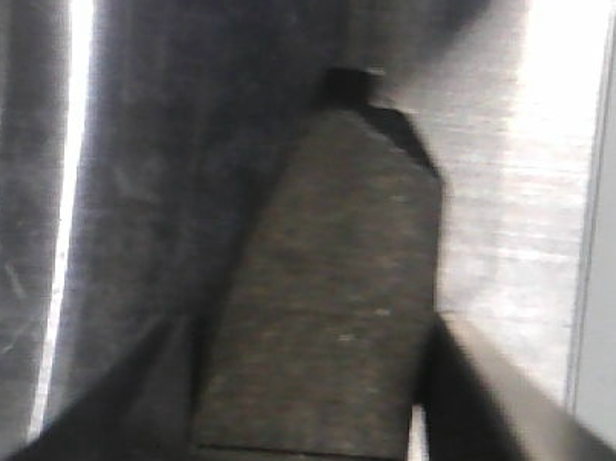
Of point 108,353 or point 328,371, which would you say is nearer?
point 328,371

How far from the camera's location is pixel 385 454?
0.111 m

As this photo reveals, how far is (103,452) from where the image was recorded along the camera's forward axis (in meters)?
0.079

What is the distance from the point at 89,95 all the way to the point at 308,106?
1.50 inches

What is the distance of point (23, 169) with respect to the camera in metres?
0.132

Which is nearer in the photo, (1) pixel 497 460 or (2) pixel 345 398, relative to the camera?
(1) pixel 497 460

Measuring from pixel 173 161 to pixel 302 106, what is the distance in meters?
0.024

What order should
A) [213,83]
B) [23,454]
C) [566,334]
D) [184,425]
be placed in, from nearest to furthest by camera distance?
[23,454] → [184,425] → [213,83] → [566,334]

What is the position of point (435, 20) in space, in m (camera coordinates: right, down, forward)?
(0.022, -0.036, 0.128)

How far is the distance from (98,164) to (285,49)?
0.126 ft

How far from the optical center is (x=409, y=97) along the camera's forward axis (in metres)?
0.130

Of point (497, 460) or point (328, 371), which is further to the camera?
point (328, 371)

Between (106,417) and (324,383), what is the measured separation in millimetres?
36

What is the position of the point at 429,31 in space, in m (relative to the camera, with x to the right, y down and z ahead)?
(0.021, -0.034, 0.128)

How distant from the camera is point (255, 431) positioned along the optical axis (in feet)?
0.362

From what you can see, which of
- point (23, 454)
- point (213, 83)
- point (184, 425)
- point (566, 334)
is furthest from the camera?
point (566, 334)

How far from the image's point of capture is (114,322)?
13.6 cm

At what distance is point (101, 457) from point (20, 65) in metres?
0.078

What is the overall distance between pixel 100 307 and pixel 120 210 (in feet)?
0.058

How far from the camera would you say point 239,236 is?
0.142 meters

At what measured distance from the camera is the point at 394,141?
0.116m

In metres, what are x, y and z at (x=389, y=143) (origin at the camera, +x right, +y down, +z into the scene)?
(0.013, -0.013, 0.116)

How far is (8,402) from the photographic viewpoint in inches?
5.43
